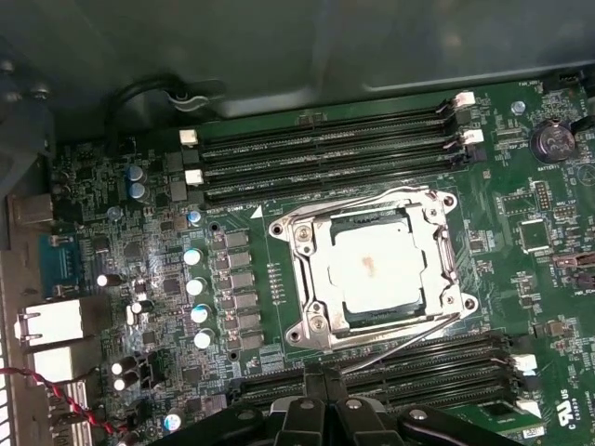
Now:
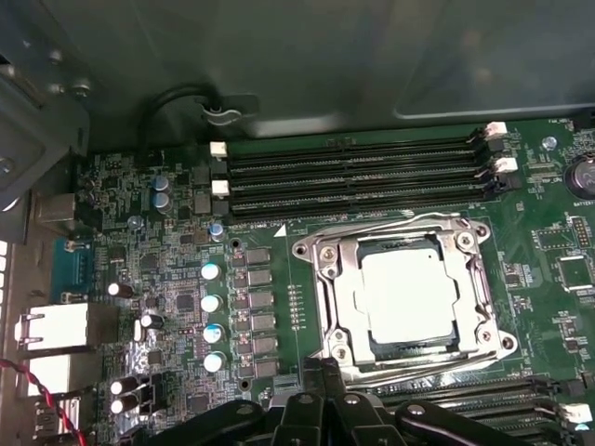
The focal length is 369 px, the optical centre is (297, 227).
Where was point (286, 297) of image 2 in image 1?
[266, 275]
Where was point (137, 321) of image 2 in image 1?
[128, 307]
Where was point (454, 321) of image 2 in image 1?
[421, 288]
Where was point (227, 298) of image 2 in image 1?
[210, 280]
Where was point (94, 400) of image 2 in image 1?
[98, 379]
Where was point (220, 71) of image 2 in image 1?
[181, 62]
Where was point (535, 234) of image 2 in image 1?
[499, 201]
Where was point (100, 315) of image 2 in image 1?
[93, 307]
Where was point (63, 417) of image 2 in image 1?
[72, 403]
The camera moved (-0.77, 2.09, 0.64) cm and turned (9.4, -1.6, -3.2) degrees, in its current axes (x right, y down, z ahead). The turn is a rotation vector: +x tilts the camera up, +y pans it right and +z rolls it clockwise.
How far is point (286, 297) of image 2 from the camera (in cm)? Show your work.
In image 1: (266, 275)
Lens distortion: small
Corrected for the turn = (266, 275) rotated by (-9.4, 1.6, 3.2) degrees = (271, 337)
Shift in y = 337 - 297 = 40 px
Pixels from centre = 337 - 227 = 110 px
Depth = (focal length * move down - pixels from centre * move ahead) / shift = (369 * 2.09 - 110 * 0.64) / 40 = (771.21 - 70.4) / 40 = 700.81 / 40 = 17.5 cm
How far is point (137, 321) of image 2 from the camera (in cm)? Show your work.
In image 1: (128, 307)
Lens distortion: small
Corrected for the turn = (128, 307) rotated by (-9.4, 1.6, 3.2) degrees = (126, 362)
Shift in y = 362 - 321 = 41 px
Pixels from centre = 362 - 227 = 135 px
Depth = (focal length * move down - pixels from centre * move ahead) / shift = (369 * 2.09 - 135 * 0.64) / 41 = (771.21 - 86.4) / 41 = 684.81 / 41 = 16.7 cm
